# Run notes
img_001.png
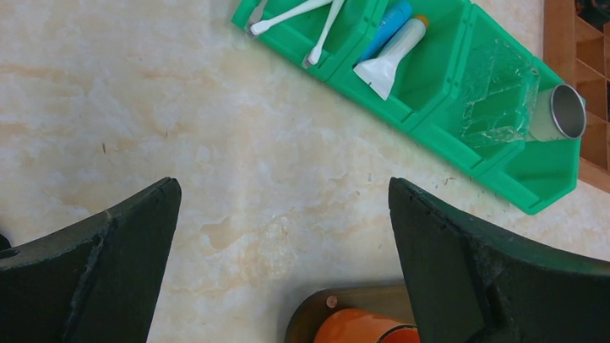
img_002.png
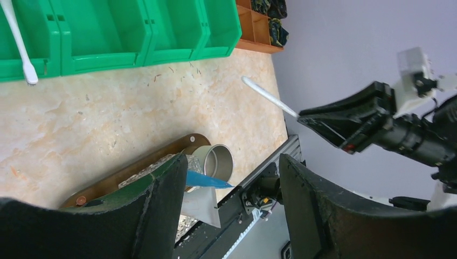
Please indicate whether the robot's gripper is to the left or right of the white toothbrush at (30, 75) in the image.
right
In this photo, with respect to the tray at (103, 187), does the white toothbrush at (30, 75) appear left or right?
left
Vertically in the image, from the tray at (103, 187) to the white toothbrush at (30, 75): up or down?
up
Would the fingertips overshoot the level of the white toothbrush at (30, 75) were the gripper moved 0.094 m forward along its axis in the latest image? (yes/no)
no
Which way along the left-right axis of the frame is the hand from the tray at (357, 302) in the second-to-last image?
left
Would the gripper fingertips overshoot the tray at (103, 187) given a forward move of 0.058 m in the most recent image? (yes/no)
no
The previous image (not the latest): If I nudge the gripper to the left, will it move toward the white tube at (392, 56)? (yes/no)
no
